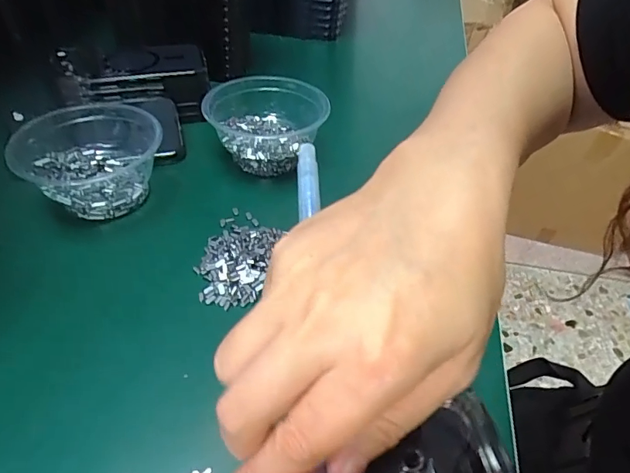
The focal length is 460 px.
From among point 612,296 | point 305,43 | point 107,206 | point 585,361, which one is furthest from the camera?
point 612,296

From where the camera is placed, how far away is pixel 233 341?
0.559 feet

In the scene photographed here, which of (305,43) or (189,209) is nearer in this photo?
(189,209)

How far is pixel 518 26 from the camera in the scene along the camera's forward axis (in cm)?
28.8

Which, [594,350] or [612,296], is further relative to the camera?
[612,296]

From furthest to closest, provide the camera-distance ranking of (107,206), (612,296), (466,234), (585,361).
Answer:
(612,296), (585,361), (107,206), (466,234)

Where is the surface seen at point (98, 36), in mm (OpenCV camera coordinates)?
(-273, -251, 594)

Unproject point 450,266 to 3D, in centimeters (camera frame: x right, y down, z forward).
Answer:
(4.5, 1.0, 15.4)

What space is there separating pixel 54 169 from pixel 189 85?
0.521 ft

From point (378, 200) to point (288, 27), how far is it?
0.595 metres

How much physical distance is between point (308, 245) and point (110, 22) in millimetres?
543

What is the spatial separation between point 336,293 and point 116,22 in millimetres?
561

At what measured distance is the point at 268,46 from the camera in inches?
27.05

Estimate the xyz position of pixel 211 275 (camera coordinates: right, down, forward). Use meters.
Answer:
(-0.076, 0.029, 0.339)

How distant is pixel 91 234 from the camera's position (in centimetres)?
37.8

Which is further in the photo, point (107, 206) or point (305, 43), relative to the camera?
point (305, 43)

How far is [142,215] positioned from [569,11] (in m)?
0.339

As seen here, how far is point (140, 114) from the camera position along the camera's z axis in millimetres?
403

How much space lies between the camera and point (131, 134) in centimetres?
41.1

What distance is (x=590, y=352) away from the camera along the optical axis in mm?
1224

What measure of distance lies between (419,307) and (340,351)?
28mm

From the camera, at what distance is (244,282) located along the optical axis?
0.329 meters

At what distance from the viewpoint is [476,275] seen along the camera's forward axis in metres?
0.156
